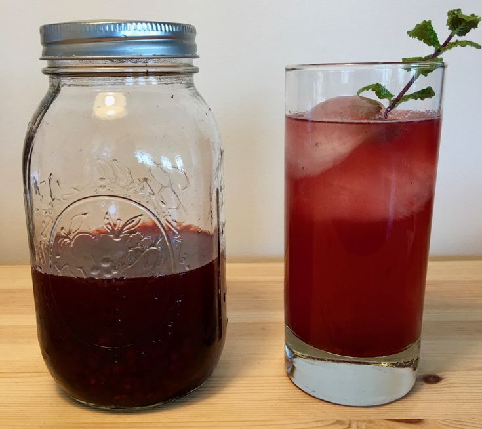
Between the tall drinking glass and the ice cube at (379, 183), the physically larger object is the tall drinking glass.
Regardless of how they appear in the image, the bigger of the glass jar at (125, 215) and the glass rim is the glass jar.
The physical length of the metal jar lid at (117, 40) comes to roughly seven centimetres.
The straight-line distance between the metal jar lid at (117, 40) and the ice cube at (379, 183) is thirteen centimetres.
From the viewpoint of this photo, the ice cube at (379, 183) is thirty-eight centimetres away.
